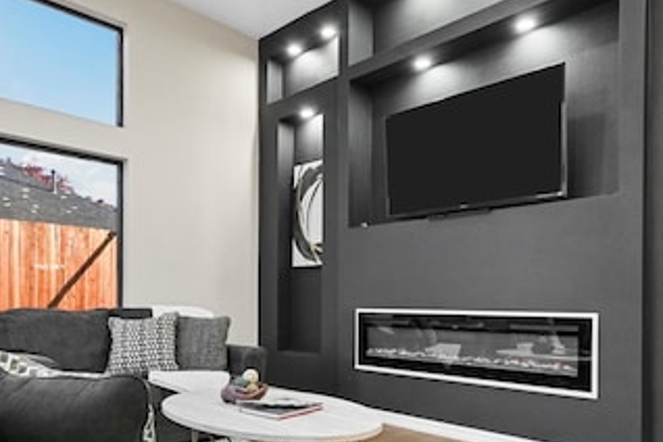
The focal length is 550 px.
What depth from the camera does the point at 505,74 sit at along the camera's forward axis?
13.2 ft

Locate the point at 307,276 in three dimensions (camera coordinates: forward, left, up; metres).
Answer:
(5.27, 0.24, -0.56)

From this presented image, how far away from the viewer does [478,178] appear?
378 centimetres

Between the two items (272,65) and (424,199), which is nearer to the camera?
(424,199)

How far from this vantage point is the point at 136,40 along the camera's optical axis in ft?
15.9

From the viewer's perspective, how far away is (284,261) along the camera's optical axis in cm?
535

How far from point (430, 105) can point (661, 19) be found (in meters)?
1.44

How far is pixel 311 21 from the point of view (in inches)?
207

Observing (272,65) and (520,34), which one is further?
(272,65)

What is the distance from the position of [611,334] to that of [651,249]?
1.64 ft

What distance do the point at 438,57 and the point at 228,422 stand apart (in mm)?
3236

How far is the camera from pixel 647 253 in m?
3.02

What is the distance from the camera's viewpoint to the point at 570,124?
12.1 feet

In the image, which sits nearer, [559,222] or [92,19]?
[559,222]

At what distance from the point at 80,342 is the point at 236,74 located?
10.2 ft

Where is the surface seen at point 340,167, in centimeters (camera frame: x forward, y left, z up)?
(470, -7, 41)

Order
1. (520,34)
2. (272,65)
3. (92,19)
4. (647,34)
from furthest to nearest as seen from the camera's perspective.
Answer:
(272,65), (92,19), (520,34), (647,34)

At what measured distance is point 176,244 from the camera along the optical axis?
4.87 meters

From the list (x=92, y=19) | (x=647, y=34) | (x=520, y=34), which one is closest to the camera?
(x=647, y=34)

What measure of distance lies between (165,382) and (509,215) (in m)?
2.34

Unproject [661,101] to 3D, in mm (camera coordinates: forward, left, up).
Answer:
(3129, -1749, 604)

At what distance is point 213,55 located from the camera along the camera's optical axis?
542cm

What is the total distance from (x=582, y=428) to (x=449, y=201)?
1690mm
